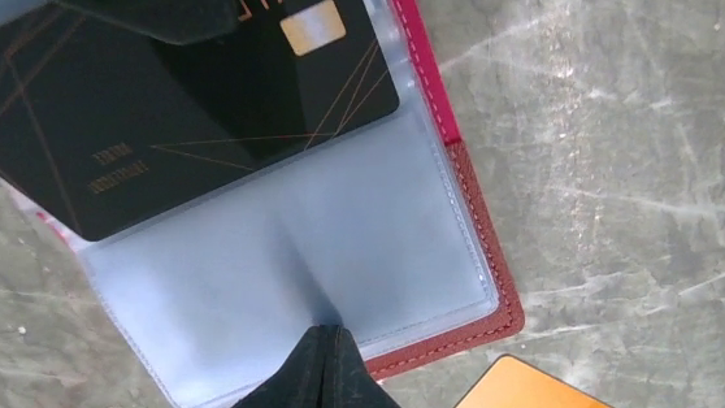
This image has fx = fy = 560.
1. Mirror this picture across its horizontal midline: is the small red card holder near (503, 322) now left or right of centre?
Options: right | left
right
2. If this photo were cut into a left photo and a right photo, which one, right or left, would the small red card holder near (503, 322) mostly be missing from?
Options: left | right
left
